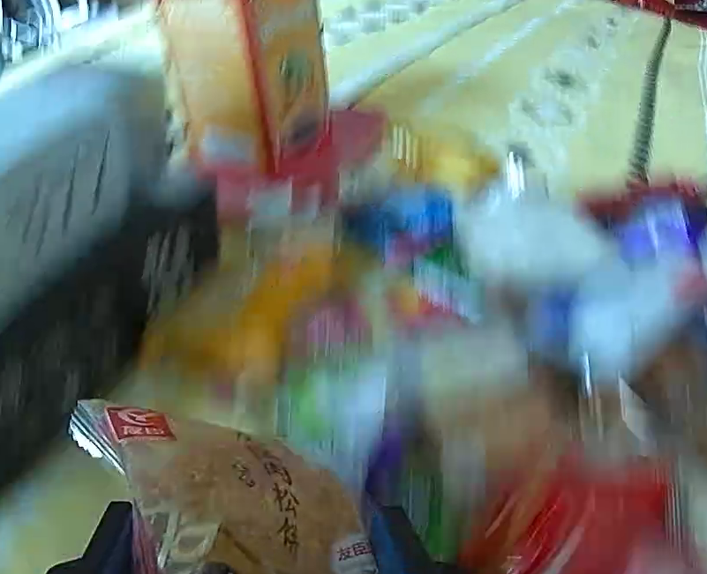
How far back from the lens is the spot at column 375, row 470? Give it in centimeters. Somewhere near 18.2 cm.
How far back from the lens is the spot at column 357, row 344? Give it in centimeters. Somewhere near 22.5 cm.
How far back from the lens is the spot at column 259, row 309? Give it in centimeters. Somewhere near 23.3 cm.
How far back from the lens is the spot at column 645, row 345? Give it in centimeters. Somewhere near 16.7 cm.
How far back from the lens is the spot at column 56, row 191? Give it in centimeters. Somewhere near 17.1 cm.
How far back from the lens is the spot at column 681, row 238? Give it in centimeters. Somewhere near 21.6 cm.
